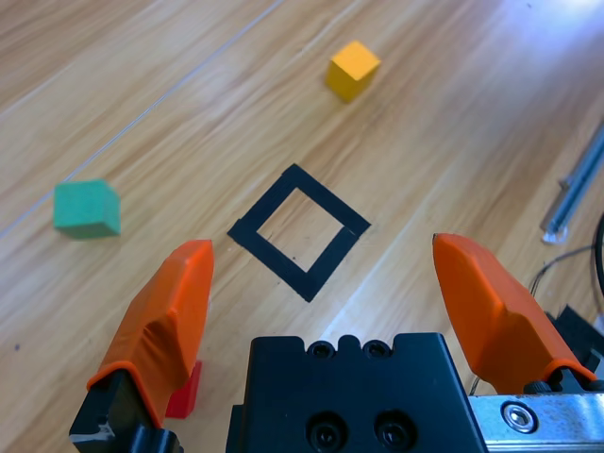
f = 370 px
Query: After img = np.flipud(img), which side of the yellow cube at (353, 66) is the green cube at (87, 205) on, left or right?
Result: Left.
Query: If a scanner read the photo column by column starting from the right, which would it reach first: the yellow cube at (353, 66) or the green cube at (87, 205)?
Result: The yellow cube.
